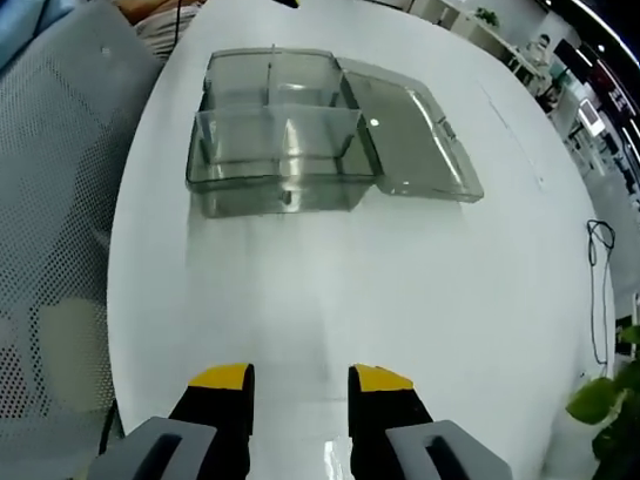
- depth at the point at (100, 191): 16.6 cm.
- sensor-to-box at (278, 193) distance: 14.1 cm.
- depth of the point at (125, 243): 13.9 cm.
